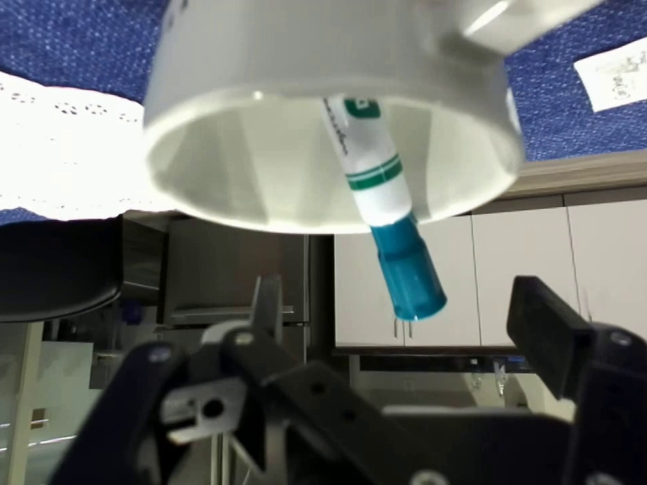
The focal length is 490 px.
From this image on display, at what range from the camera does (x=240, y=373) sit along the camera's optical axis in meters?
0.108

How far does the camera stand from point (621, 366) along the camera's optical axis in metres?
0.107

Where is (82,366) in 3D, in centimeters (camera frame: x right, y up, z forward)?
(-247.5, -127.8, 497.6)

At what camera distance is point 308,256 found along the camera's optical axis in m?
2.886

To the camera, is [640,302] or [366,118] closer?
[366,118]

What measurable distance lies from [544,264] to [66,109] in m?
2.777

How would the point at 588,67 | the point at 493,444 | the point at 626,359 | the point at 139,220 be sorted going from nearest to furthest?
1. the point at 493,444
2. the point at 626,359
3. the point at 588,67
4. the point at 139,220

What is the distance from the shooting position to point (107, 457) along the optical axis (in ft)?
0.265

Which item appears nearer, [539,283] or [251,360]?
[251,360]

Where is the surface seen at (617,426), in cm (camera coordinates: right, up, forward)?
(4.9, -3.1, 8.5)

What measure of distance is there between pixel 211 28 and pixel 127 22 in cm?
12.4

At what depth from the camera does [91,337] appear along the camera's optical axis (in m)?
5.167

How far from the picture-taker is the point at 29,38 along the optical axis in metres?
0.199

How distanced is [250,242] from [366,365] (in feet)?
3.855

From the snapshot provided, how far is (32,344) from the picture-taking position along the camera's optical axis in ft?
14.431

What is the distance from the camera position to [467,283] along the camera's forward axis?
9.187ft

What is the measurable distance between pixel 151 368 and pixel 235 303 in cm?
287.9

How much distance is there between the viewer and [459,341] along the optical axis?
2728mm

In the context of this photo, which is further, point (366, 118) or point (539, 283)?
point (539, 283)

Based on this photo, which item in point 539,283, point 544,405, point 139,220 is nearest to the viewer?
point 539,283

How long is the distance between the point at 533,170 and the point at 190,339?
6.937 feet

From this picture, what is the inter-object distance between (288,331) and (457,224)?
115.8 cm

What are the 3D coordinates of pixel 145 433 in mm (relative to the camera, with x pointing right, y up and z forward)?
(-32, -34, 86)
